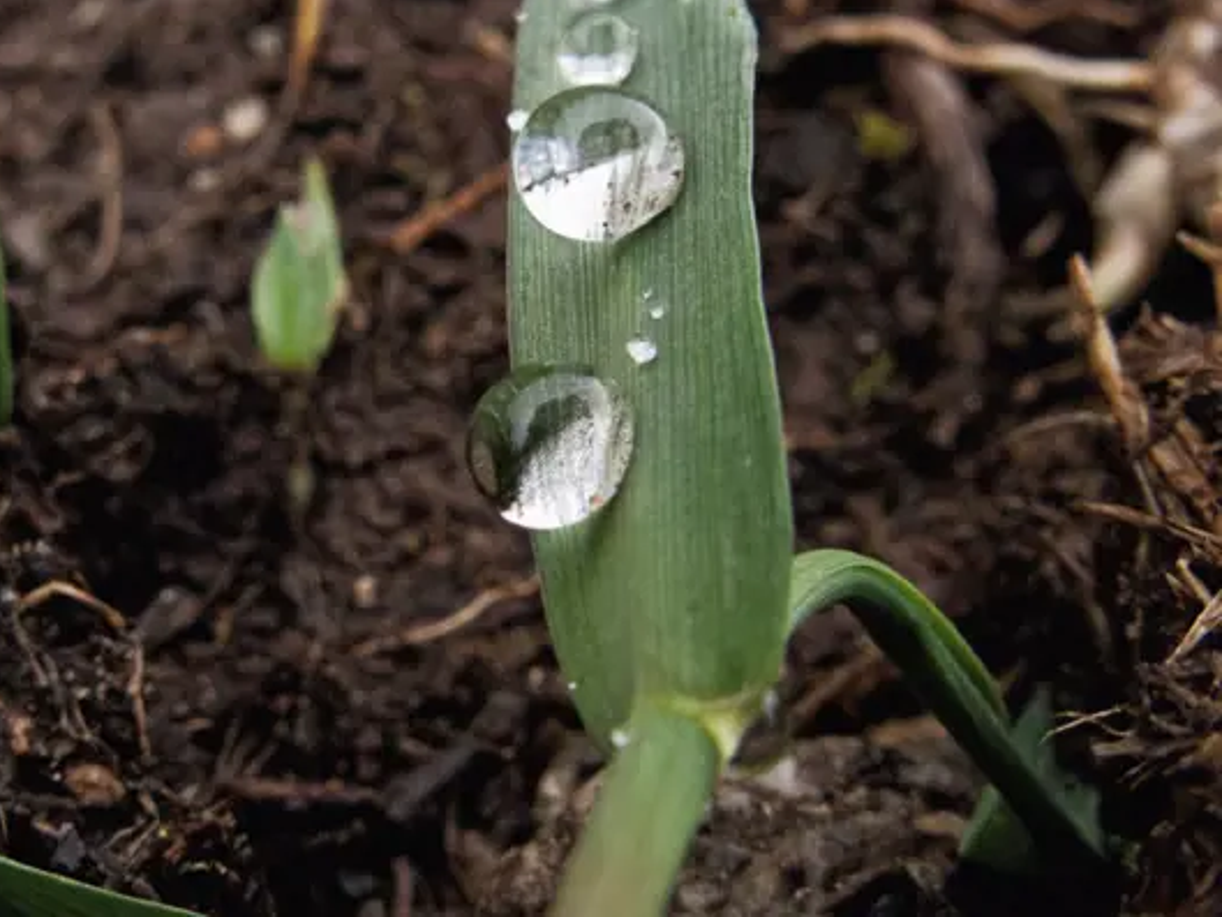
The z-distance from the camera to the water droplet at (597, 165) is 61 mm.
